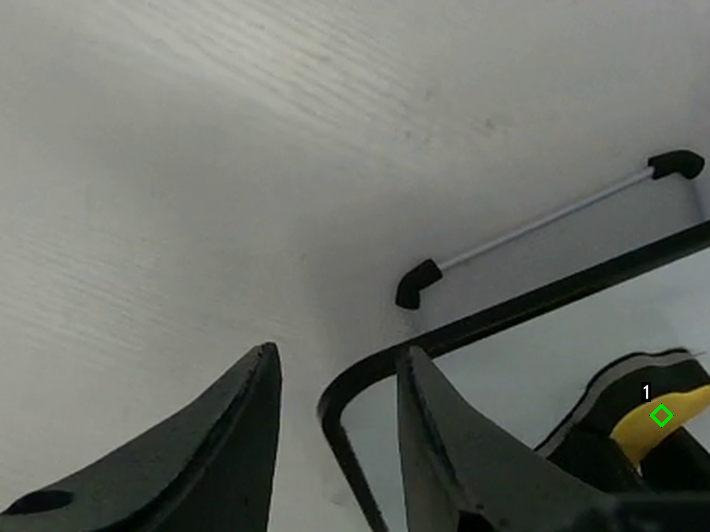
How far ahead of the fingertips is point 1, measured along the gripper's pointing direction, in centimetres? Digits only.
3
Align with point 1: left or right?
right
